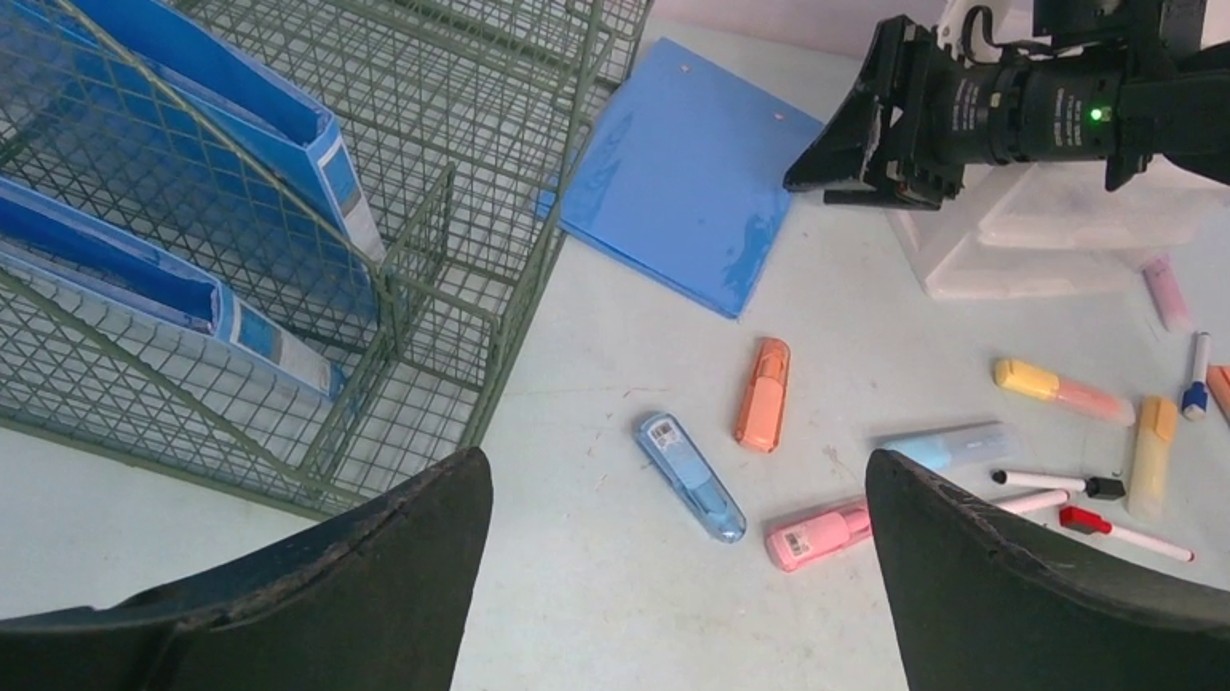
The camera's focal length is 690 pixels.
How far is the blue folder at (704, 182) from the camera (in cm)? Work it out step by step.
Real size ≈ 15.6 cm
Edge pixels: (598, 125), (779, 223)
Size in the image = √((779 - 598)² + (223 - 125)²) = 206 px
Distance from the camera = focal length × real size / size in the image = 690 × 15.6 / 206 = 52.3 cm
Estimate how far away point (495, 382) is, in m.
0.395
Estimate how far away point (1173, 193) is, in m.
0.516
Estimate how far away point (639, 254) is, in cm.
47.0
